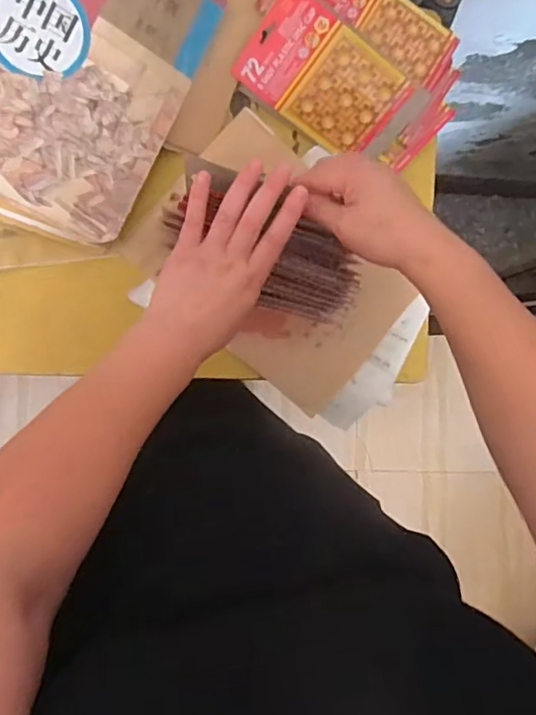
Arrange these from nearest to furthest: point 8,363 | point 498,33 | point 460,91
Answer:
point 8,363
point 498,33
point 460,91

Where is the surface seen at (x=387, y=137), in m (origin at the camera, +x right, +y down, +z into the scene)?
(0.120, -0.224, 0.550)

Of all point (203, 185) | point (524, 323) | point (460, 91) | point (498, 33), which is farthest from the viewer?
point (460, 91)

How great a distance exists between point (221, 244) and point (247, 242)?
0.77 inches

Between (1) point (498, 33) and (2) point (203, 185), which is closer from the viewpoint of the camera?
(2) point (203, 185)

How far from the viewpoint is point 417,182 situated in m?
0.59

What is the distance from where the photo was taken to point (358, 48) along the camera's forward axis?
0.50 m

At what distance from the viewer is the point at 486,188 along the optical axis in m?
1.40

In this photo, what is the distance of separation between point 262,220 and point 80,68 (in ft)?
0.69

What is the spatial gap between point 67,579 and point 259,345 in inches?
11.84

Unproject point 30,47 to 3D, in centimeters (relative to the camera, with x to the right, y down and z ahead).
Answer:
(-19.7, -25.7, 43.3)

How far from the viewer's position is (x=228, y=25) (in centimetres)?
50.0

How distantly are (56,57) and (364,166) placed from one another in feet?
0.91

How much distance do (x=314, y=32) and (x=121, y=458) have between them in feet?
1.35

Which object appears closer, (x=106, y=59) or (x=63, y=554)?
(x=63, y=554)

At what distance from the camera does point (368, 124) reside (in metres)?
0.54

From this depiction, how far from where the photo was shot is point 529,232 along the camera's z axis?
5.070ft

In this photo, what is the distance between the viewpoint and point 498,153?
1210 mm

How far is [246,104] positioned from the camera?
21.33 inches

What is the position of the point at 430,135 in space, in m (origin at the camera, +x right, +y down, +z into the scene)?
(0.171, -0.234, 0.574)

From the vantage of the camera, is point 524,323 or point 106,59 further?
point 106,59

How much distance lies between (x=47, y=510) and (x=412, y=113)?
1.577 ft

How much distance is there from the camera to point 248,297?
0.43 meters
